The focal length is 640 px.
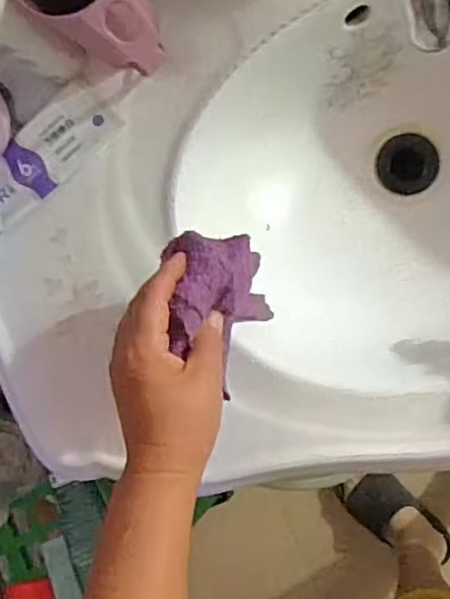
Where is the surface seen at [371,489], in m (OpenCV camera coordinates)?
(0.266, 0.346, 1.151)

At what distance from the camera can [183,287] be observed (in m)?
0.412

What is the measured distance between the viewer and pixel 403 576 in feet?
3.260

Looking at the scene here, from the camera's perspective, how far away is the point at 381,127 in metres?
0.620

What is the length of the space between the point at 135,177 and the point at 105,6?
14.2 cm

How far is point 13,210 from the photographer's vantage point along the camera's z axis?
1.750ft

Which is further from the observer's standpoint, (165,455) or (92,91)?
(92,91)

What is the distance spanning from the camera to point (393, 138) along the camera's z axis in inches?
24.46

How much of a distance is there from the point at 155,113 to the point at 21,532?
446 millimetres

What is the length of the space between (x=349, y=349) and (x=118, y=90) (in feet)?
0.918

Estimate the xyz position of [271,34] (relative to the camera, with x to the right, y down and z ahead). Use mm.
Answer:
(36, -203, 496)

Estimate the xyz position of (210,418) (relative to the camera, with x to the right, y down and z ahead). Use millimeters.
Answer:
(-9, 74, 399)

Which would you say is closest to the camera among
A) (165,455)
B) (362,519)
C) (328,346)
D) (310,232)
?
(165,455)

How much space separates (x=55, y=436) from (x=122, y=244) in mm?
169

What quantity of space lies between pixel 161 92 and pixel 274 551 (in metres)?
0.938

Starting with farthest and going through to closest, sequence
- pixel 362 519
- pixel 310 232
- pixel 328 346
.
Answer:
pixel 362 519 > pixel 310 232 > pixel 328 346

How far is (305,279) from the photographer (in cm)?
57.3

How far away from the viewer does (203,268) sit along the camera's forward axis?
0.417 meters

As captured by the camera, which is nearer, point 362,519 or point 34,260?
point 34,260

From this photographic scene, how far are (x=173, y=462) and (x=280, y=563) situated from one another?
36.12 inches

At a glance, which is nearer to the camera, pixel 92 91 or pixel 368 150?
pixel 92 91

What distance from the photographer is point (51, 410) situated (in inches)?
21.39

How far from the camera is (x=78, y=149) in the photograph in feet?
1.736
